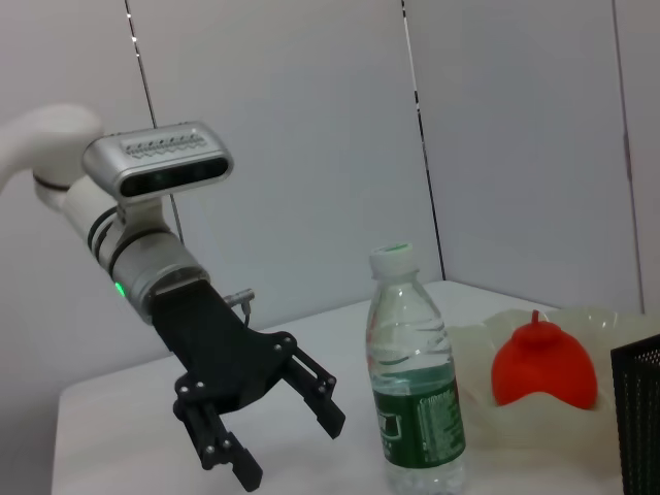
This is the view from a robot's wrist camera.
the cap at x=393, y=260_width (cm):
3
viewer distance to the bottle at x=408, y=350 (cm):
41
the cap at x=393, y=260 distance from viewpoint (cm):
41
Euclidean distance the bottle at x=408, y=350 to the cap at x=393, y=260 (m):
0.06
